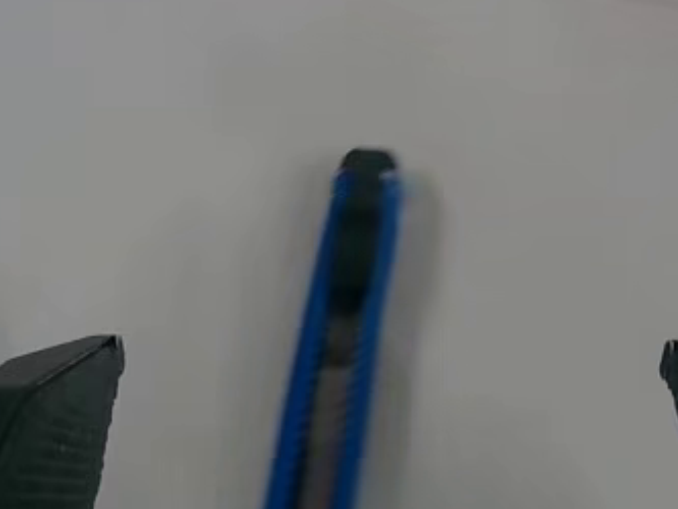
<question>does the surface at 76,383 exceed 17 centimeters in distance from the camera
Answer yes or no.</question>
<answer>No.</answer>
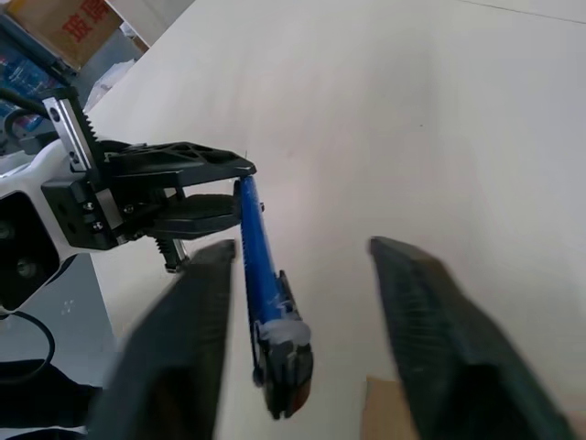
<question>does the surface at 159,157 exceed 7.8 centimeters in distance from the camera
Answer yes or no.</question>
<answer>Yes.</answer>
